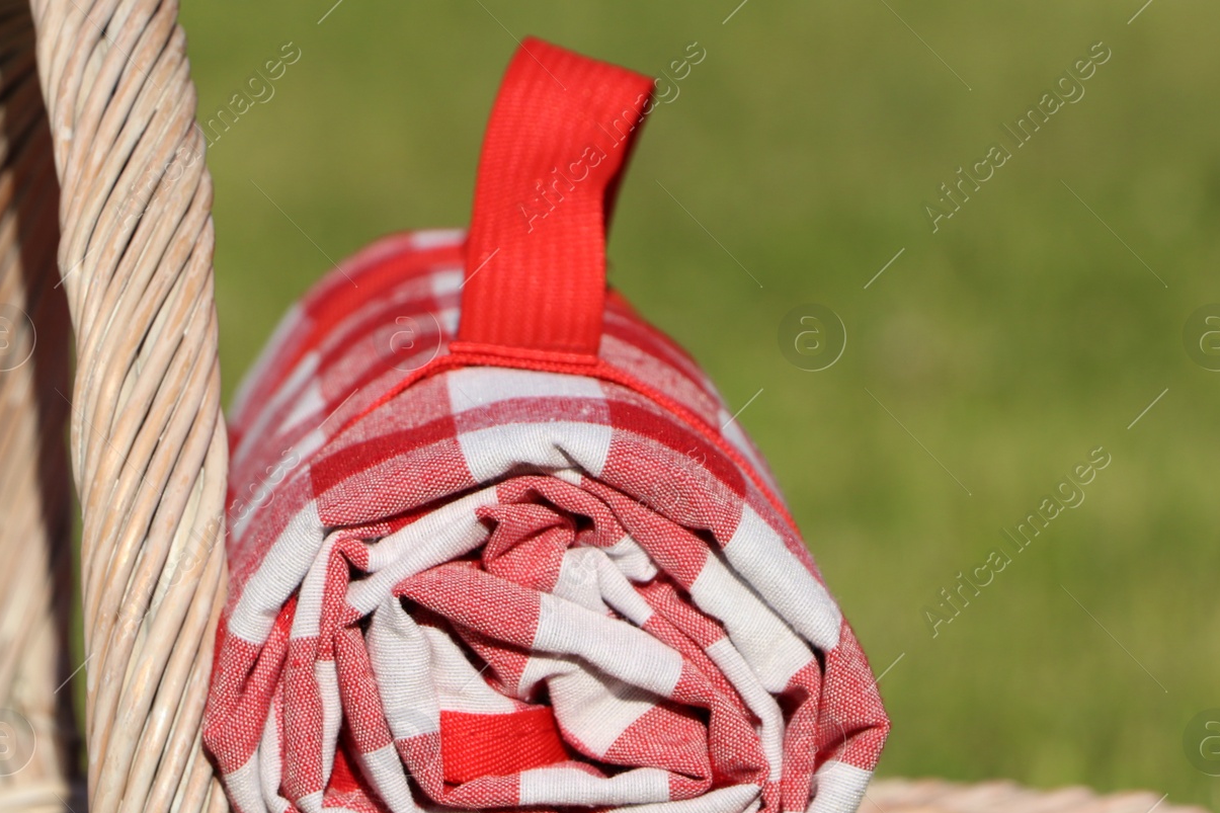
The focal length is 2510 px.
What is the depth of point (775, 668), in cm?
48.3
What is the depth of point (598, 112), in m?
0.51
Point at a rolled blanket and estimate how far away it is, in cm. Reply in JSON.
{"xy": [529, 615], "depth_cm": 47.0}
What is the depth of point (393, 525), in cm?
47.9
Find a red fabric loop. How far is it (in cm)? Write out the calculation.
Pixel: (547, 199)
Edge pixels: (520, 345), (576, 54)
Apparent span = sqrt((576 - 520)**2 + (345 - 54)**2) = 296 px
True span ~ 6.0 cm
Distance = focal length * true span / apparent span = 2510 * 6.0 / 296 = 50.9 cm
